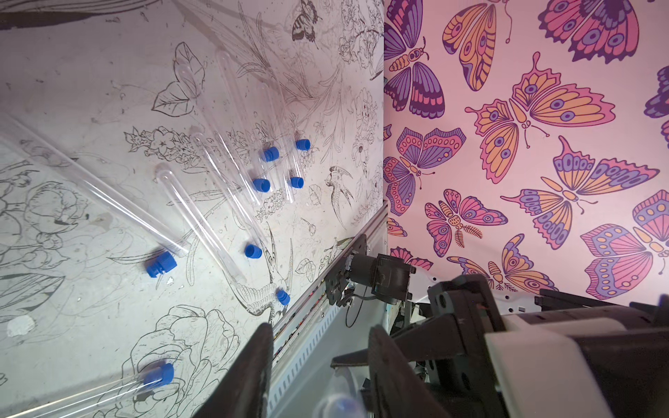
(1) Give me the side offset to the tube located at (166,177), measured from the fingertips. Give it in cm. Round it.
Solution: 14 centimetres left, more or less.
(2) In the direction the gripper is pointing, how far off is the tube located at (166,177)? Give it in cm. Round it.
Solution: It's 13 centimetres.
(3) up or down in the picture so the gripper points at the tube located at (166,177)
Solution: Up from the camera's view.
